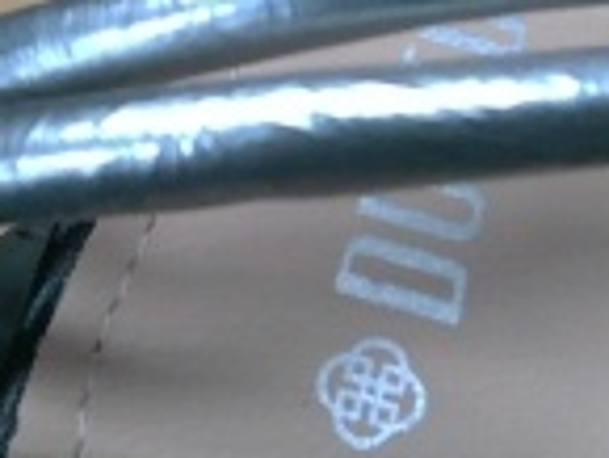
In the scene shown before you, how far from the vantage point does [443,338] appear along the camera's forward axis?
61mm

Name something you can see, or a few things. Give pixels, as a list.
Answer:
- silver strap (338, 111)

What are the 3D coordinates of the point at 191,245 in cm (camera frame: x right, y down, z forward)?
(-0.8, 0.1, 6.5)

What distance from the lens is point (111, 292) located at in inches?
2.50

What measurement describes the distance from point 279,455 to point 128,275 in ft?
0.054

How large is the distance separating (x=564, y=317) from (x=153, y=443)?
29mm

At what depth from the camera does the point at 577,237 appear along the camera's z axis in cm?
6.4

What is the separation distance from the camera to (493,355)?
0.061m

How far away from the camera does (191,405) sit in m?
0.060

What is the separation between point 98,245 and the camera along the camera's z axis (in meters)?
0.065

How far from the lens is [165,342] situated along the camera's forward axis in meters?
0.062

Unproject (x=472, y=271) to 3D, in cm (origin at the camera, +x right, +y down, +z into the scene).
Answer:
(1.1, 0.3, 6.3)

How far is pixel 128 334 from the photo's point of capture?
0.063 metres
